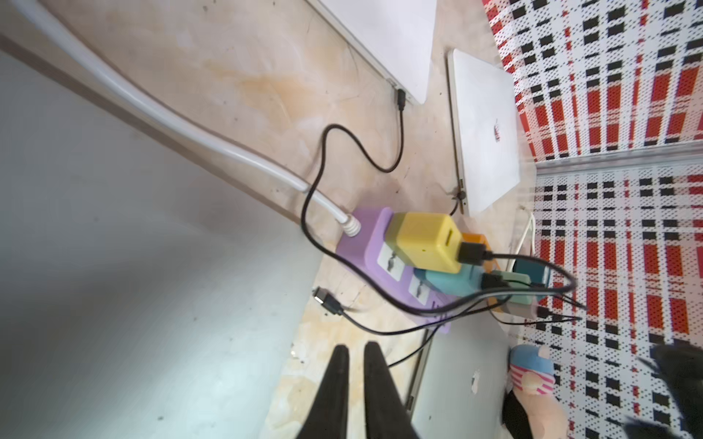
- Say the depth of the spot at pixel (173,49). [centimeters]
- 12.0 cm
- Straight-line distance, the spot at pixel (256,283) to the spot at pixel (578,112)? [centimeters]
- 82.2 cm
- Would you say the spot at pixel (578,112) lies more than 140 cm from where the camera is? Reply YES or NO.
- NO
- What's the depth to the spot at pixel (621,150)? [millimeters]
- 656 mm
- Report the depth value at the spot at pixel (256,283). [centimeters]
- 13.6 cm
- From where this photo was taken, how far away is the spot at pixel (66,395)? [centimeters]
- 8.8 cm
